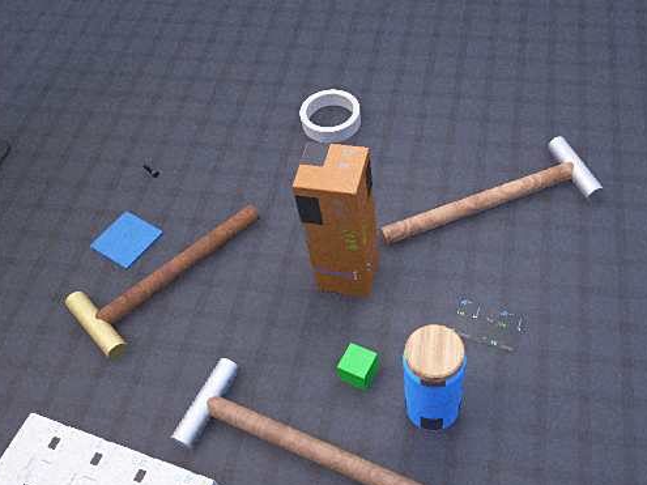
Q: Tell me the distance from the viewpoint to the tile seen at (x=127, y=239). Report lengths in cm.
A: Around 96.7 cm
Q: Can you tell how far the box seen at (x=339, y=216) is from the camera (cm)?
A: Around 73.3 cm
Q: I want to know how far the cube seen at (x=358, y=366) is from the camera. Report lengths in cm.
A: Around 76.6 cm
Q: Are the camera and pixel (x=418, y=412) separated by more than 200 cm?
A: No
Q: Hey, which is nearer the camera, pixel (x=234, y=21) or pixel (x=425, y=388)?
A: Pixel (x=425, y=388)
